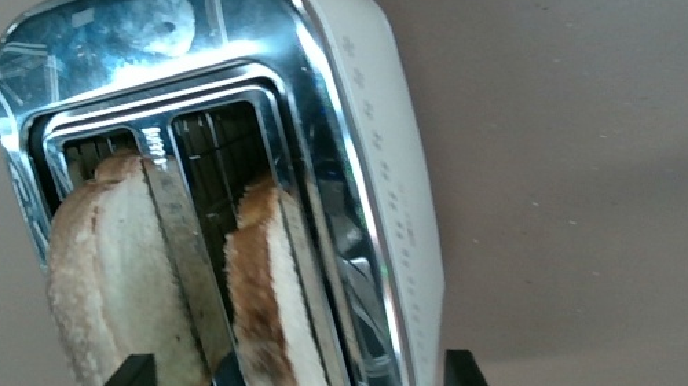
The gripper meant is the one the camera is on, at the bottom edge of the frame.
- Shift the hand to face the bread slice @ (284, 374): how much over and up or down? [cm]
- Left: 0.7 cm, down: 0.8 cm
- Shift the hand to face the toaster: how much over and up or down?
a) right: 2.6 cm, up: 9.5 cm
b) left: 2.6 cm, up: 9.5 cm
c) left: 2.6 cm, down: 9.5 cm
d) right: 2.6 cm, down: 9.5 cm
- b
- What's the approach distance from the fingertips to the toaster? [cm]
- 3.1 cm
